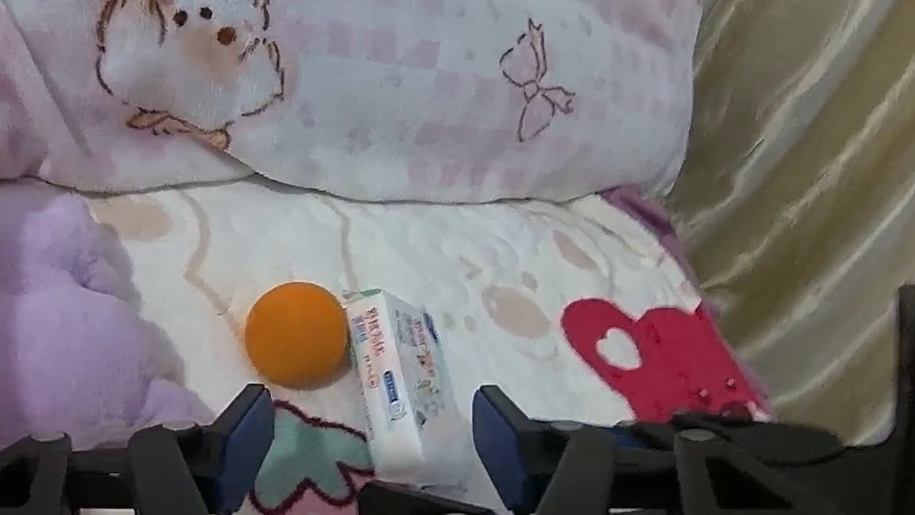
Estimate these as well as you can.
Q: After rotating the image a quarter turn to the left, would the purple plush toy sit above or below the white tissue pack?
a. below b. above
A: a. below
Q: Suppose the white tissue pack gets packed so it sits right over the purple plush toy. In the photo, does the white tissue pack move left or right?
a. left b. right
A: a. left
